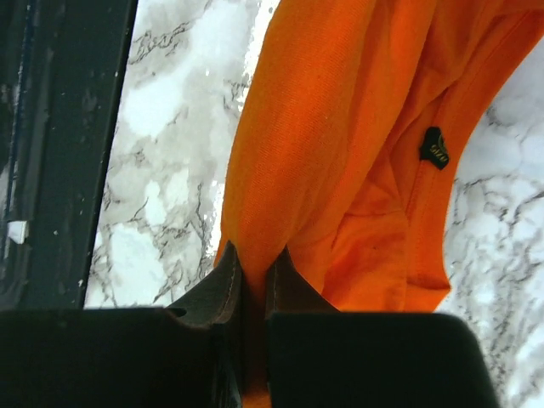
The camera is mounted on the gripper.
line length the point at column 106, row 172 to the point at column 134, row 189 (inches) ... 0.9
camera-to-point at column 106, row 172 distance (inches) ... 8.2
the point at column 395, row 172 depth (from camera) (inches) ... 6.8
